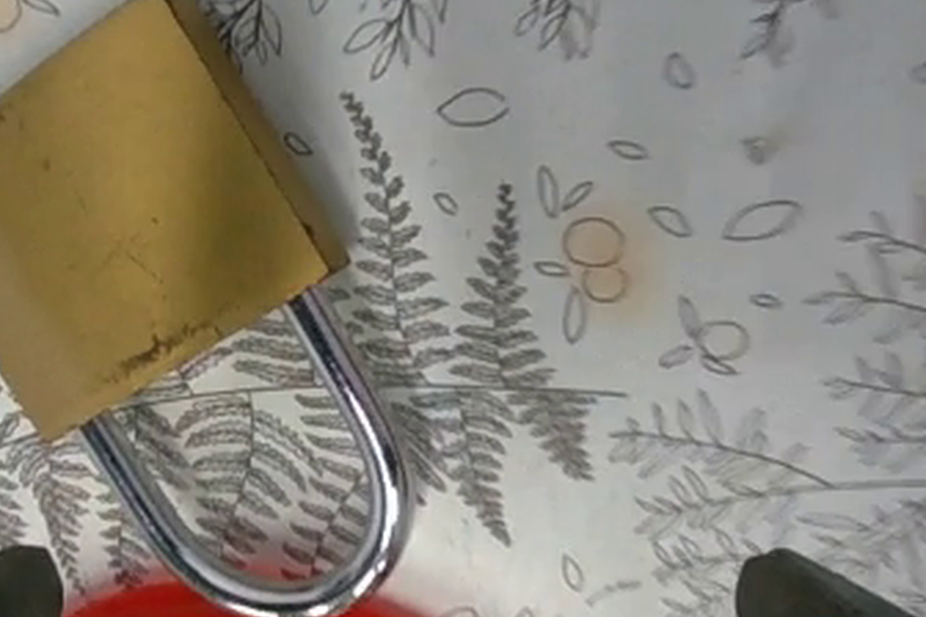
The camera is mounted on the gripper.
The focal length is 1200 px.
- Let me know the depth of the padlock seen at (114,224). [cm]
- 18.5 cm.
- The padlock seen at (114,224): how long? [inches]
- 3.9 in.
